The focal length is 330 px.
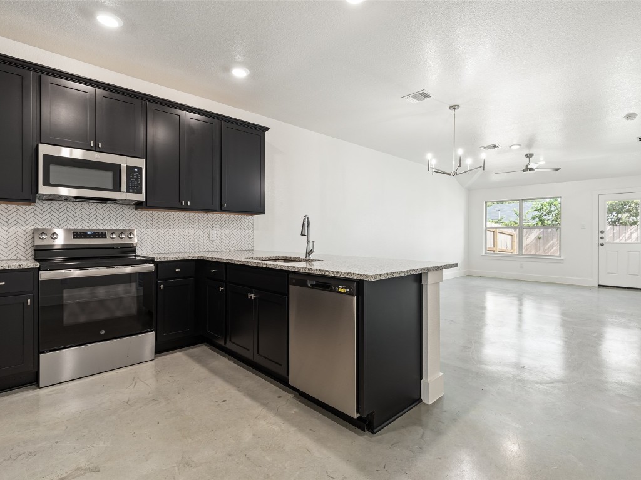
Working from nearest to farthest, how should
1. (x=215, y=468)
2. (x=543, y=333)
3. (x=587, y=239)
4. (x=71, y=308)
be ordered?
(x=215, y=468) < (x=71, y=308) < (x=543, y=333) < (x=587, y=239)

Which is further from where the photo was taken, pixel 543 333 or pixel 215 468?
pixel 543 333

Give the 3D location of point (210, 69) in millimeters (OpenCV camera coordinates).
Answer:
(-1062, -1653, 3238)

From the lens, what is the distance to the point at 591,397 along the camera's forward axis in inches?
88.3

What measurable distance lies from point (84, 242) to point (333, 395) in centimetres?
261

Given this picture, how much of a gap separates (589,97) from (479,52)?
1800mm

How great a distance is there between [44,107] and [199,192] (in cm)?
135

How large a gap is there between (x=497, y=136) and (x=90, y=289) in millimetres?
5533

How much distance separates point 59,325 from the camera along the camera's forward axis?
8.59 ft

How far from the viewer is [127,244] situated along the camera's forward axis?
10.9 feet

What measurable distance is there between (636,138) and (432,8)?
190 inches

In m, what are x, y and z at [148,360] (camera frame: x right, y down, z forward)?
(-1.54, 1.09, 3.04)

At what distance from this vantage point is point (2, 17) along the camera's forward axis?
2566 millimetres

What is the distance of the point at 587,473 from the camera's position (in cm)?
151

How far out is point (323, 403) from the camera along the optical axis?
6.96 feet

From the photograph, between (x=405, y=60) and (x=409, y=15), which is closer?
(x=409, y=15)

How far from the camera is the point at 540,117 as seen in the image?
13.6 ft

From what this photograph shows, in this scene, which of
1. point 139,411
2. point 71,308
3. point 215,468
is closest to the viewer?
point 215,468

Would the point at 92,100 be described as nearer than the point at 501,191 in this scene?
Yes

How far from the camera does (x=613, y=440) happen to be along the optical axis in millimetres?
1759

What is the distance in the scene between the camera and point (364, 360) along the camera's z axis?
1832 millimetres

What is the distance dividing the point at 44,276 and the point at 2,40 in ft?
6.55

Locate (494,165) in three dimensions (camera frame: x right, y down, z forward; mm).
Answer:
(3735, -1603, 6868)
